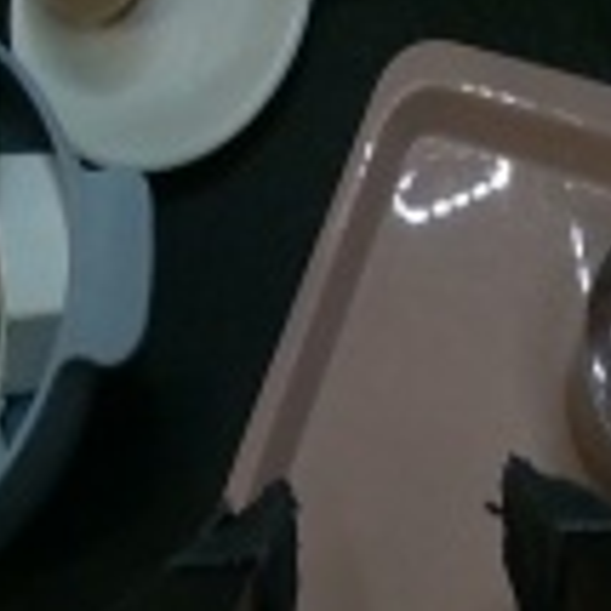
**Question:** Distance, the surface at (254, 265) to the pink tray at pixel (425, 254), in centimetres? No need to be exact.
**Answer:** 5

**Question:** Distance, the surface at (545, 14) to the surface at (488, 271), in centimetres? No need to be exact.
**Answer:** 7

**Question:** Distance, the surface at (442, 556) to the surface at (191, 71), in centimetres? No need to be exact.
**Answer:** 14

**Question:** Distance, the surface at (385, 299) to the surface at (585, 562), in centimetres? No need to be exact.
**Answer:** 16

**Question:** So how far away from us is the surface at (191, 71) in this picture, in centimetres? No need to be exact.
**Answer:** 29

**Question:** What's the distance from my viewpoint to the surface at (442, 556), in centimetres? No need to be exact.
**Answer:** 24

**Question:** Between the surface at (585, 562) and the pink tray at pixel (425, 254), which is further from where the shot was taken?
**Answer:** pink tray at pixel (425, 254)

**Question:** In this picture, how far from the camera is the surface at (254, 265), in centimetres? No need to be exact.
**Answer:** 27

